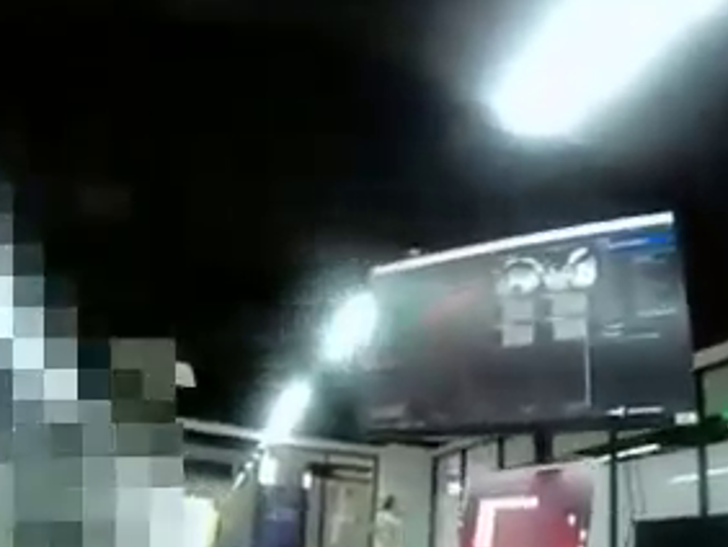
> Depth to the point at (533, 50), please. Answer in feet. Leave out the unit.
6.1
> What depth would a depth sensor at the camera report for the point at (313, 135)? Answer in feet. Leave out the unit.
8.4
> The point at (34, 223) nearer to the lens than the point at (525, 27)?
no
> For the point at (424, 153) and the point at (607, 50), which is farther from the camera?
point at (424, 153)
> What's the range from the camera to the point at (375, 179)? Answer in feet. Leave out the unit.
9.0
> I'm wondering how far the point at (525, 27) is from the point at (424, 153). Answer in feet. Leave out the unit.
2.7
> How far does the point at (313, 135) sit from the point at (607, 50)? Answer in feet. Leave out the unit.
4.5
